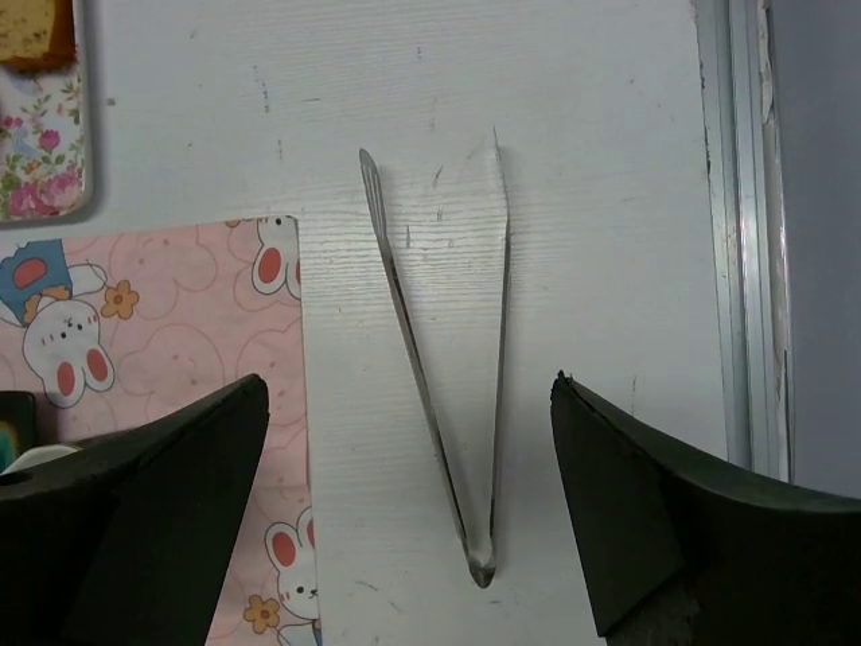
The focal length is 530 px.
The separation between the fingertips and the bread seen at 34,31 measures 38 centimetres.
